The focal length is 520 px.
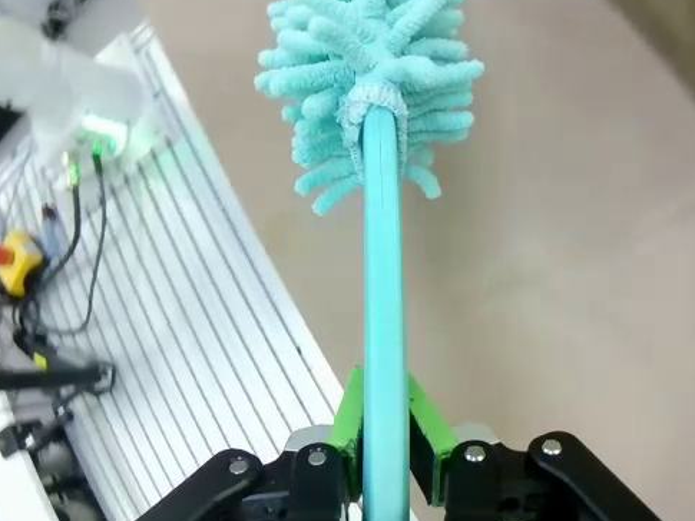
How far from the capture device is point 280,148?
488mm

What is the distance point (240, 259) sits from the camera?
642 mm

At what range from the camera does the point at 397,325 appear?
120 millimetres

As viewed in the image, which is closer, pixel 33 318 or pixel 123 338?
pixel 123 338

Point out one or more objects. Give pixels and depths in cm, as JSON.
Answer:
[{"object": "brown counter", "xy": [586, 261], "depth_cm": 39.6}, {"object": "fluffy duster", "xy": [364, 46], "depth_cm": 14.4}]

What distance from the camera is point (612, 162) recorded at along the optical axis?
1.297 ft

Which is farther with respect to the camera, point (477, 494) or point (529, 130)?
point (529, 130)

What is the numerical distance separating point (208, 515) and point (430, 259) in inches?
14.25

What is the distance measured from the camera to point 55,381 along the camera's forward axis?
500mm

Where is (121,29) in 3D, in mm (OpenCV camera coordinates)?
(-863, -870, 1699)

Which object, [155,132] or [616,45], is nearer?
[616,45]

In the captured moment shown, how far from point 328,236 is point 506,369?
19.4 cm

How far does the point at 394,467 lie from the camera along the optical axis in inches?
4.18

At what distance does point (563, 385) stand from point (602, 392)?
1.34 inches

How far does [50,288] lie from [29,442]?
0.830 feet

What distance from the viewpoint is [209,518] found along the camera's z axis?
0.303 feet

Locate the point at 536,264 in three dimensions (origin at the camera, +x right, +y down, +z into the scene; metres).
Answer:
(0.156, 0.004, 0.409)

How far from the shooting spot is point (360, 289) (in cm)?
45.2
